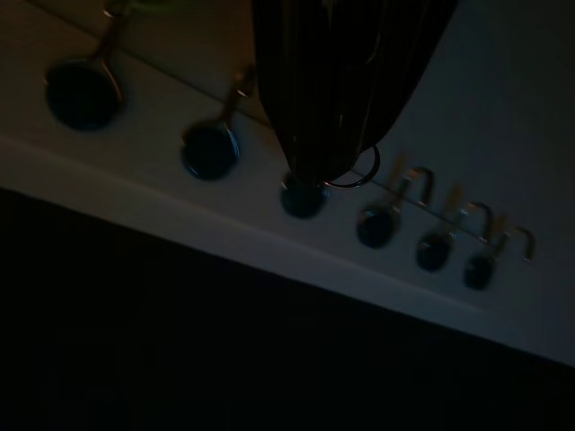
> Quick one: depth of the point at (231, 149)? (Unit: cm)
13.3 cm
> How far from the camera would you say the point at (146, 77) is? (Unit: cm)
11.7 cm
> What's the 3D distance the point at (146, 77) to the point at (455, 343)? (Unit: cm)
21.4 cm
> If you stretched a string from the point at (50, 71) straight to the point at (262, 169), how long would it be? (Unit: cm)
7.5 cm
> Looking at this photo, is the point at (455, 343) or the point at (50, 71) farther from where the picture was taken?
the point at (455, 343)
> How far does the point at (262, 169) lie from the point of view of this shot? (Unit: cm)
14.1 cm
> Work out how far the point at (137, 90) is from the camera's viewpoint. (Unit: cm)
11.7 cm
> What's the depth to the point at (168, 29)? (Unit: cm)
11.5 cm
